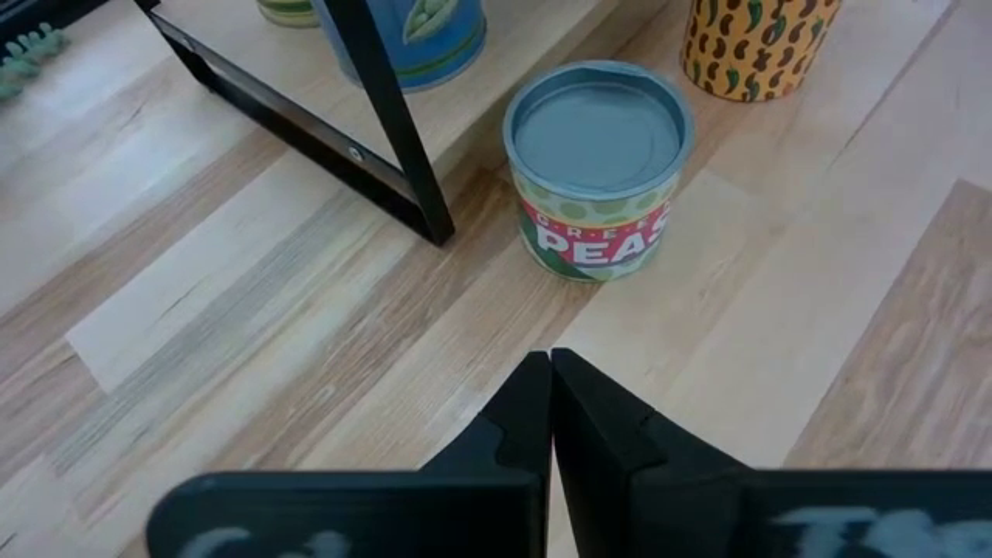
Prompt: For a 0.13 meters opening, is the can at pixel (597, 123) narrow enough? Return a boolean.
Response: true

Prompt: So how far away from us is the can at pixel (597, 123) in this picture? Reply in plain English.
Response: From the viewpoint of this photo, the can at pixel (597, 123) is 18.0 centimeters away.

